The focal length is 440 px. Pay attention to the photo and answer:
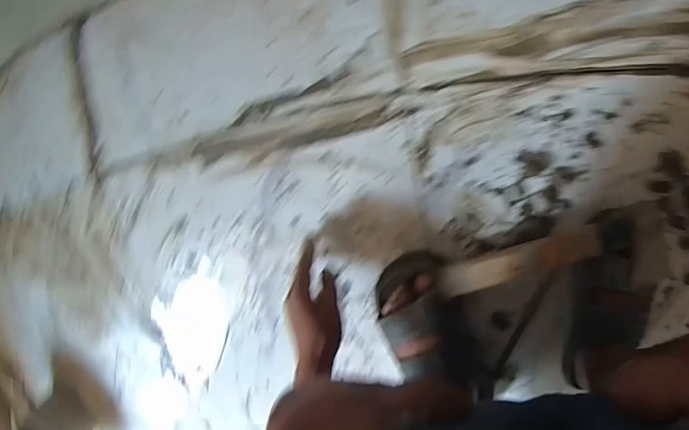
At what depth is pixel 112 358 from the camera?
31.66 inches

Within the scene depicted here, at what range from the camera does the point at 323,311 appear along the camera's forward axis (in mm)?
485

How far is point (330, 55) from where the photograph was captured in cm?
50.7

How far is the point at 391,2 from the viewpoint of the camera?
18.49 inches

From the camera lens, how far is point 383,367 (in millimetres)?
627

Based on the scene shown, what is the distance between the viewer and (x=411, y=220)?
21.63 inches

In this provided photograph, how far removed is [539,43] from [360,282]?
37.7 centimetres

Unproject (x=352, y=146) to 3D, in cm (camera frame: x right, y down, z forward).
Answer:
(0.8, -8.2, 53.6)

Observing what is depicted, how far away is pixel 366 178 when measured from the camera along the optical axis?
545mm

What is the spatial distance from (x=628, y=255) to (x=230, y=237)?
0.523m

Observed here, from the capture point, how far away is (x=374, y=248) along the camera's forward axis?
0.575m

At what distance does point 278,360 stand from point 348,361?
118 mm

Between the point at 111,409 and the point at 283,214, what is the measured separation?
71.6cm

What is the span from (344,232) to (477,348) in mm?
243

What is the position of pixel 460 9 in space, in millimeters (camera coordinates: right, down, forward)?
(116, -233, 449)

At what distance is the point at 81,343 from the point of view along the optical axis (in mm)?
833

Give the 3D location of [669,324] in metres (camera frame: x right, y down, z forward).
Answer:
(0.455, 0.157, 0.492)

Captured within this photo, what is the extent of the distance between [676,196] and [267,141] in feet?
1.728
